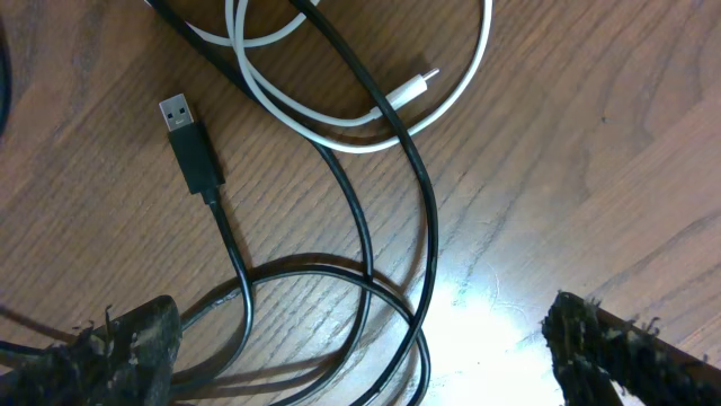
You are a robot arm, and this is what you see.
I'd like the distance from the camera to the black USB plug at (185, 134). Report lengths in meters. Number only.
0.147
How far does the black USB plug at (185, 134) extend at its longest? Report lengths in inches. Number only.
1.8
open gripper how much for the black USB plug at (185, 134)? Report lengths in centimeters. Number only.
1.5
